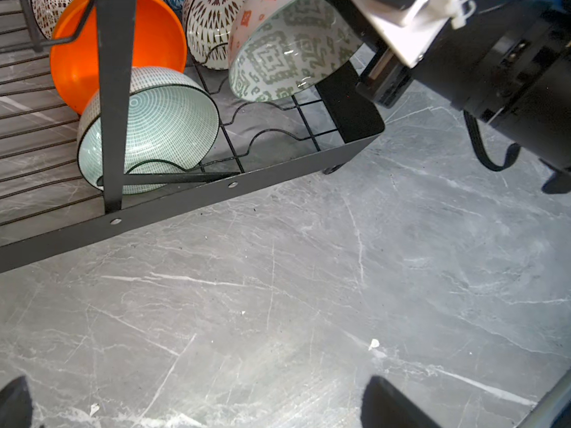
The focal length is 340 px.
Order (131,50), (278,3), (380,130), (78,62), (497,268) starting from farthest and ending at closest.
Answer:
(497,268), (380,130), (78,62), (278,3), (131,50)

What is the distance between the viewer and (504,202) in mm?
492

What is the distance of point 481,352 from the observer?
0.40 m

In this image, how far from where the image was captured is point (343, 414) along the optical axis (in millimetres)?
317

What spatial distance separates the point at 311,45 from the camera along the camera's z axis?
311 millimetres

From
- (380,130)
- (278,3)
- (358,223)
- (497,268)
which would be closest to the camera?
(278,3)

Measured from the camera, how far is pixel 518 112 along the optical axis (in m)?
0.22

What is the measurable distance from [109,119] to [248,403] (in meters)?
0.24

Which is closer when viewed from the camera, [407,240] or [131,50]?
[131,50]

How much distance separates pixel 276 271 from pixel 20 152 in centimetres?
25.5

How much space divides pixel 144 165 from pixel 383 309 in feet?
0.86

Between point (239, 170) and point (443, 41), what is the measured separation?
19.4cm

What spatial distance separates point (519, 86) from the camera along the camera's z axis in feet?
0.70

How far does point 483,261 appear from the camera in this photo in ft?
1.46

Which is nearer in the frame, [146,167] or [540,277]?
[146,167]

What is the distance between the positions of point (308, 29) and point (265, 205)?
0.499 ft

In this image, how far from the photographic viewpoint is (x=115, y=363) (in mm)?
246

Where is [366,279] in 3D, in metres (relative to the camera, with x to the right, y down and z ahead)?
(0.074, 0.060, 0.370)

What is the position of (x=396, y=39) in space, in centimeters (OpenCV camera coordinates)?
(5.5, -8.6, 19.7)

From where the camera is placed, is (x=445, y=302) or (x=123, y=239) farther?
(x=445, y=302)

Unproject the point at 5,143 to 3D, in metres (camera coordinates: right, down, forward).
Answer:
(-0.246, -0.058, 0.251)

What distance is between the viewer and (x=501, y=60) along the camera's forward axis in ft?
0.69

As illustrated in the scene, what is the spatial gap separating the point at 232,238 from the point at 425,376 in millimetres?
214
